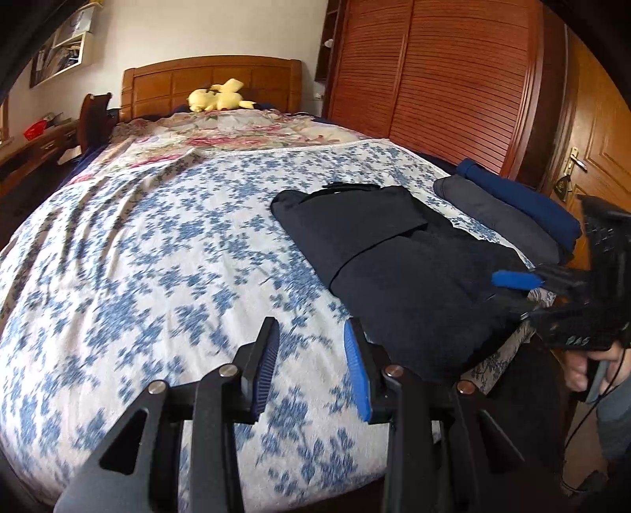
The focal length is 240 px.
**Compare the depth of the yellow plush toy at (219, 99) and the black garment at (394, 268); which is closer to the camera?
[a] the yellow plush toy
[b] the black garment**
[b]

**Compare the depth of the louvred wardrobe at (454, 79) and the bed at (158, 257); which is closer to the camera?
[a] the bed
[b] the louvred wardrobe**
[a]

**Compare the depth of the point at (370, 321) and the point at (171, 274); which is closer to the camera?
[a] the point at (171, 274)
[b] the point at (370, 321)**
[b]

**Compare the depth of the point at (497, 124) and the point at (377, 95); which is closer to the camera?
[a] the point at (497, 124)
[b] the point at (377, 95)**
[a]

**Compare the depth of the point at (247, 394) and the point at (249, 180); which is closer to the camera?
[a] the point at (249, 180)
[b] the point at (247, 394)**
[b]

